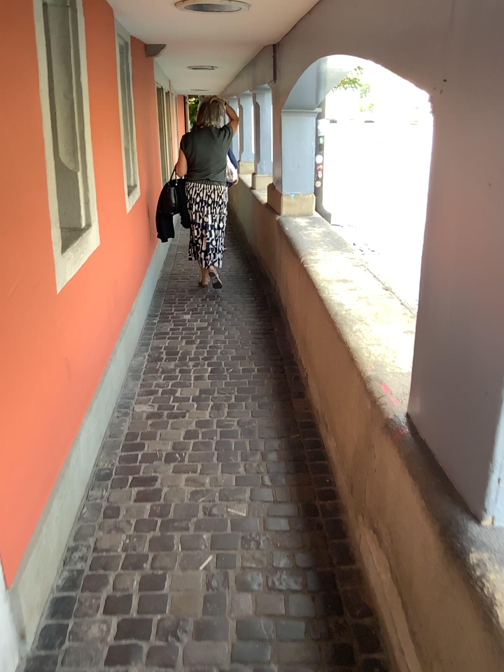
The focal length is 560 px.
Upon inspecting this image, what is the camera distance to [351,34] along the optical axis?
2.17 metres

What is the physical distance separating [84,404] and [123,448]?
1.13 feet

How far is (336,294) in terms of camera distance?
2734 mm

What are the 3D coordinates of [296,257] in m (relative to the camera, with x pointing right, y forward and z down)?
(0.31, 3.83, -0.49)

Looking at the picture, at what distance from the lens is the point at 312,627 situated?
1.71 meters

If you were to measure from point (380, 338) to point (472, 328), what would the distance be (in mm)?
1033

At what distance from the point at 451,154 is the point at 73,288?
1.58 m

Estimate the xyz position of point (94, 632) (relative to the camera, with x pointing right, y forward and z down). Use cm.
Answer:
(-47, 168, 91)

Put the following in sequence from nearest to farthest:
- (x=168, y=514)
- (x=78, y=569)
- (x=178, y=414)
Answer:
1. (x=78, y=569)
2. (x=168, y=514)
3. (x=178, y=414)

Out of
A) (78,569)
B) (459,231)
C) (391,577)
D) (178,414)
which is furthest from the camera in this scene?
(178,414)

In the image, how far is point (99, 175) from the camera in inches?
111

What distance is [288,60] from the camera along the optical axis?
3.63 m

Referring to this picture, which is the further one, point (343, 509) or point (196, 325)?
point (196, 325)

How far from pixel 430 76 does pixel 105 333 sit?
6.88 ft

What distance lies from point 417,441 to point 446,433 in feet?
0.71

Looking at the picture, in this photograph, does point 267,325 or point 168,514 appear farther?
point 267,325

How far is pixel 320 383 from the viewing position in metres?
2.57

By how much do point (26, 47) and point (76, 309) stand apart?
1.01m

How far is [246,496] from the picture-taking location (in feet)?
7.63

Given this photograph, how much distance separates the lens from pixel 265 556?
6.53 ft

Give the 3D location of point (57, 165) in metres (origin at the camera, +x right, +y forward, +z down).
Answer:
(-0.70, 2.02, -0.59)

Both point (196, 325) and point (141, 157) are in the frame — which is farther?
point (141, 157)

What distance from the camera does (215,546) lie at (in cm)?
204
